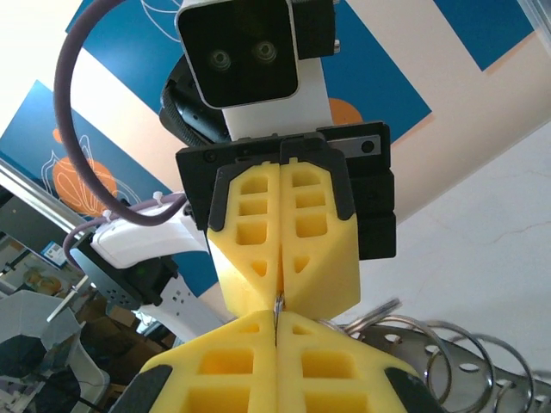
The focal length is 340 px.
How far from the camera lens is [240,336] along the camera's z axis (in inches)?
2.96

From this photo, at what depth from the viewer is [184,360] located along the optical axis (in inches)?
2.58

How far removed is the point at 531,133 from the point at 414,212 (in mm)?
265

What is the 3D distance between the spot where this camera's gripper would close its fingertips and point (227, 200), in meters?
0.051

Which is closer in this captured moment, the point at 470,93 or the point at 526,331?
the point at 526,331

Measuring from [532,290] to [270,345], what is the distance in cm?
49.8

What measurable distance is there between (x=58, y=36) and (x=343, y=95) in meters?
0.571

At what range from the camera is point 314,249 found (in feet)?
0.341

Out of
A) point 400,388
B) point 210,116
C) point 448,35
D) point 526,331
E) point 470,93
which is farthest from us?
point 470,93

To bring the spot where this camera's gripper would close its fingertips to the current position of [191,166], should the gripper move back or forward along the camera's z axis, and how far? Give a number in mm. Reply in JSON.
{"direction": "forward", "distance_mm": 65}

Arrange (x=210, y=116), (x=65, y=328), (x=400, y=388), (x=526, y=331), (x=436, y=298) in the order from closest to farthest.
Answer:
(x=400, y=388) < (x=210, y=116) < (x=526, y=331) < (x=436, y=298) < (x=65, y=328)

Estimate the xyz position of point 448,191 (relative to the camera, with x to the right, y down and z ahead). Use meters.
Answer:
(0.355, -0.030, 0.682)

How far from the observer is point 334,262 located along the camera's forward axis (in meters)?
0.104

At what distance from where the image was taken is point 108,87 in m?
0.695

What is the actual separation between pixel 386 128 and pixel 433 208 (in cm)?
58.8

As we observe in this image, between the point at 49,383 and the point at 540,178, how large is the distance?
120.15 inches

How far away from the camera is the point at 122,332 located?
9.411ft

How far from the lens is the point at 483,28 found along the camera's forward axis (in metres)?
0.603

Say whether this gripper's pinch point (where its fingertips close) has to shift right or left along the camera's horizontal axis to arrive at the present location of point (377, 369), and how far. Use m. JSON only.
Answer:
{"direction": "right", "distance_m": 0.018}

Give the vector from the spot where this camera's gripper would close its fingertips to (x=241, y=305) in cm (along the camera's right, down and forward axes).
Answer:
(-1.2, -0.1, 1.6)

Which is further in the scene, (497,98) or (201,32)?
(497,98)

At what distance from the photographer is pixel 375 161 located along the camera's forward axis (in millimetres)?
164

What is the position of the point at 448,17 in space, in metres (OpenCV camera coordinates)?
(0.313, -0.337, 0.598)

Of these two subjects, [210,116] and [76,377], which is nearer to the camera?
[210,116]

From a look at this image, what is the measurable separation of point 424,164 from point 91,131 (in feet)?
2.403

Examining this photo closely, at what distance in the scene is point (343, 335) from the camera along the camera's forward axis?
7.6 centimetres

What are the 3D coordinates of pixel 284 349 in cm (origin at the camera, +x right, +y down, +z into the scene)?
(0.2, 2.9, 6.9)
